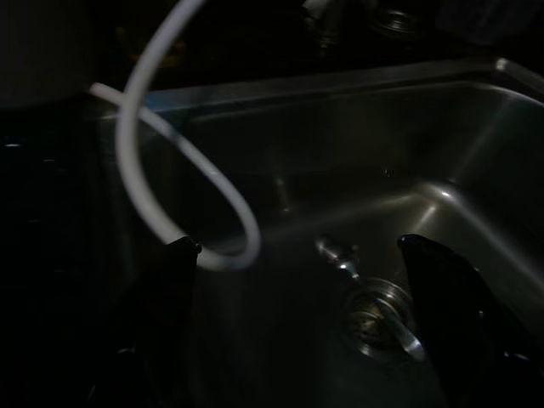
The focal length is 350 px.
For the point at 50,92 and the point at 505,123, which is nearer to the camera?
the point at 50,92

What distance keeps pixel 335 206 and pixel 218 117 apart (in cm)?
22.7

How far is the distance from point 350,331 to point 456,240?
0.686 feet

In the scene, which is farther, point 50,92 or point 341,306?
point 341,306

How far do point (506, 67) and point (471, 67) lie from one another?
6.1 centimetres

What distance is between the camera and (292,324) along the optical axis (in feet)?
1.245

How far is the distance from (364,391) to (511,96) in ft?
1.287

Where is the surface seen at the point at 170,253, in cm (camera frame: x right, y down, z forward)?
(-2.9, 1.5, 9.6)

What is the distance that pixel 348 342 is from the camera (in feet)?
1.246

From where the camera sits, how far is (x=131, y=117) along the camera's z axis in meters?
0.188

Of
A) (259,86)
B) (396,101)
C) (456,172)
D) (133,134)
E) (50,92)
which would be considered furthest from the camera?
(456,172)

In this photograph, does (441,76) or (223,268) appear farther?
(441,76)

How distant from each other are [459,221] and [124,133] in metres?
0.471

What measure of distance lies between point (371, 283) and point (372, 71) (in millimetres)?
248

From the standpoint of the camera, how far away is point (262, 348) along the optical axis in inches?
14.01

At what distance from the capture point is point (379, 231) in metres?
0.473

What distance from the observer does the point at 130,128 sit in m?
0.187

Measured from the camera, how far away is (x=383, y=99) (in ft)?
1.265

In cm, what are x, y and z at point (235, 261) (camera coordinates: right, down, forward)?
(-2.4, 3.8, 22.0)

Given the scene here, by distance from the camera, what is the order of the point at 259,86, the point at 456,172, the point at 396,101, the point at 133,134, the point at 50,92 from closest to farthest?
the point at 133,134, the point at 50,92, the point at 259,86, the point at 396,101, the point at 456,172

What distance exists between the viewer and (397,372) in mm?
365

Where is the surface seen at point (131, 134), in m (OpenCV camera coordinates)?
(-0.077, -0.036, 0.186)

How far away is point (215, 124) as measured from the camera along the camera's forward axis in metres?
0.309
